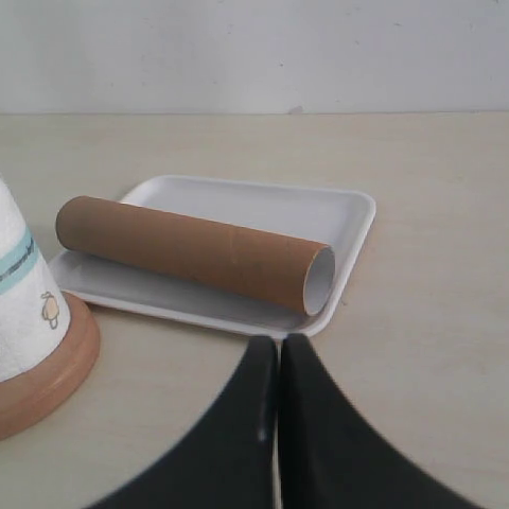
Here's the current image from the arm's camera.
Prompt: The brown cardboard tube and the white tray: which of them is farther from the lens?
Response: The white tray lies farther out.

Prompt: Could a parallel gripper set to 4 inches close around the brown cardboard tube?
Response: yep

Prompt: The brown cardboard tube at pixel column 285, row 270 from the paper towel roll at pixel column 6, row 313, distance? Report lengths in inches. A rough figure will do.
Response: About 7 inches.

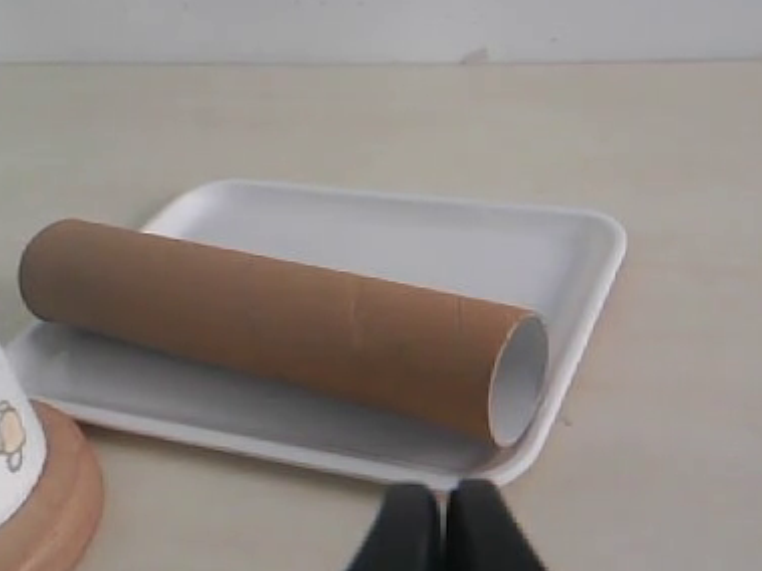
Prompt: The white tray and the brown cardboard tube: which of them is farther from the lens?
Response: The white tray lies farther out.

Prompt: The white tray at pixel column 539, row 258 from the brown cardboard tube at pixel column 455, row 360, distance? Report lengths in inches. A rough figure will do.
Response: About 6 inches.

